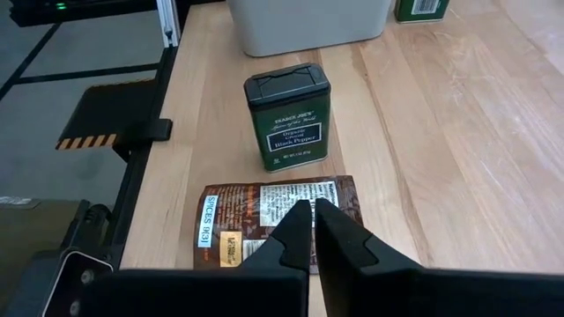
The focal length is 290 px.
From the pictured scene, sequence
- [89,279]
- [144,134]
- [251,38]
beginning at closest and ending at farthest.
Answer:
1. [89,279]
2. [144,134]
3. [251,38]

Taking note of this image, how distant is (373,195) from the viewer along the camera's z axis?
230 millimetres

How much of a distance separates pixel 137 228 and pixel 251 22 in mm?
233

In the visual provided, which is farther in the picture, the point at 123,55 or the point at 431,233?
the point at 123,55

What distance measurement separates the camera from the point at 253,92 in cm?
19.5

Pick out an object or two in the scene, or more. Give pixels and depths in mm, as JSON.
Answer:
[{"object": "brown printed packet", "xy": [263, 216], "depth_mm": 214}, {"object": "white bin", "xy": [307, 21], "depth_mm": 312}, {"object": "dark green black-pepper tin", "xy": [286, 119], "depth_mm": 205}]

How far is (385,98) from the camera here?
0.951ft

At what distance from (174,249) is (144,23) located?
2346mm

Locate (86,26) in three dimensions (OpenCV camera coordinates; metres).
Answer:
(-1.503, -1.013, 2.140)

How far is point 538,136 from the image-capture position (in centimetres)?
24.6

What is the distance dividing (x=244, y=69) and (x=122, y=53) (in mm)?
1953

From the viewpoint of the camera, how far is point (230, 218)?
0.691ft

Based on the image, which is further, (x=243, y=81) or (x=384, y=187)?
(x=243, y=81)

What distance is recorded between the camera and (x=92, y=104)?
1573 mm

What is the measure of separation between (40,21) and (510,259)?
2.199 ft

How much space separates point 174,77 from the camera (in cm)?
34.0

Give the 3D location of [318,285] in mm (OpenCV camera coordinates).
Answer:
(24, 87, 196)

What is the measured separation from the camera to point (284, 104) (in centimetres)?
19.5
